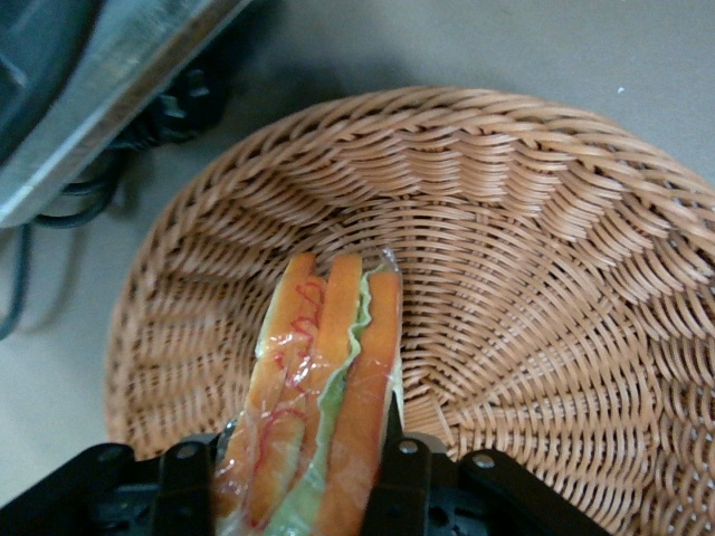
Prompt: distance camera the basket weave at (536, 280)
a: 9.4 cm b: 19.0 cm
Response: b

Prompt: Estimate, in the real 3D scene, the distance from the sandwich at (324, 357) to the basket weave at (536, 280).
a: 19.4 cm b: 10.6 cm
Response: b

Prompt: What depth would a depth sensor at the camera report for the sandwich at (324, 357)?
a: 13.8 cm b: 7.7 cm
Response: a

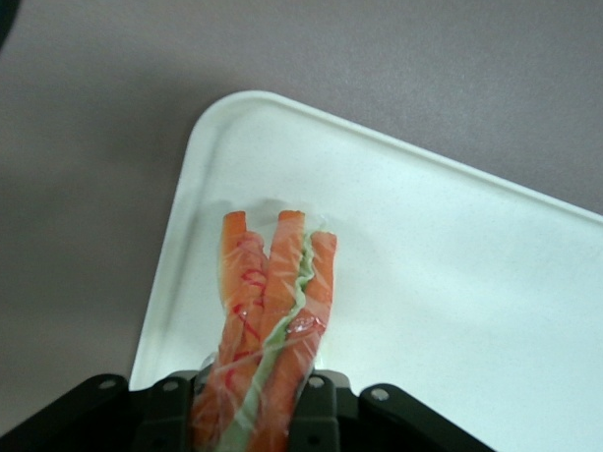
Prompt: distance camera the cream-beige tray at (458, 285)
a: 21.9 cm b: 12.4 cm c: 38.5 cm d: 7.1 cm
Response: a

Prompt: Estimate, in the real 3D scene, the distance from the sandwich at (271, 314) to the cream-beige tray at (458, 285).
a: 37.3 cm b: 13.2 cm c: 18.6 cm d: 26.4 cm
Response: b

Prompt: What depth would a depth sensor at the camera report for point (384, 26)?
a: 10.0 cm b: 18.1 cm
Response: b

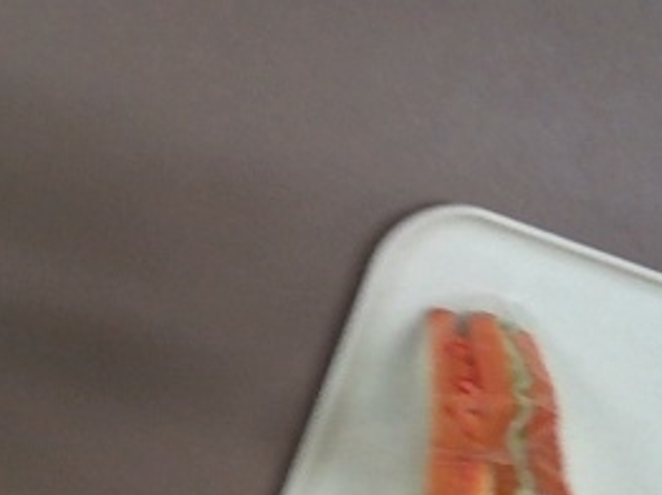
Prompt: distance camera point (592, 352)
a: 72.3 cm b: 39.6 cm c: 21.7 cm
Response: b

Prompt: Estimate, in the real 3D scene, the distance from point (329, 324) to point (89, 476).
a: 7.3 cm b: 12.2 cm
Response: b

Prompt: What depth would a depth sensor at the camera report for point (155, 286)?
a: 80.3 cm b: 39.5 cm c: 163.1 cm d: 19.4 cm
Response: b

